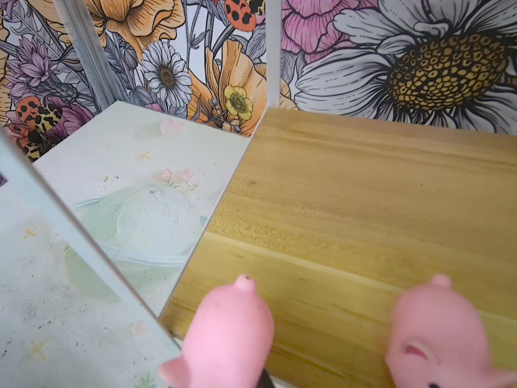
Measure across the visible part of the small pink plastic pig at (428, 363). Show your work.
Physical span ≈ 3.7 cm
Edge pixels: (396, 387), (482, 326)
Apparent span = √((482 − 396)² + (387 − 326)²) = 105 px
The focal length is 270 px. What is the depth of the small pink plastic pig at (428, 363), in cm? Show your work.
Depth = focal length × physical span / apparent span = 270 × 3.7 / 105 = 9.5 cm
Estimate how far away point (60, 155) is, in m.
0.525
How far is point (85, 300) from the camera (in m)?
0.336
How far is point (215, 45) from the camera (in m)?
0.437
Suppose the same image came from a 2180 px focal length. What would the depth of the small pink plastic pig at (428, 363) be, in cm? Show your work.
Depth = focal length × physical span / apparent span = 2180 × 3.7 / 105 = 76.8 cm
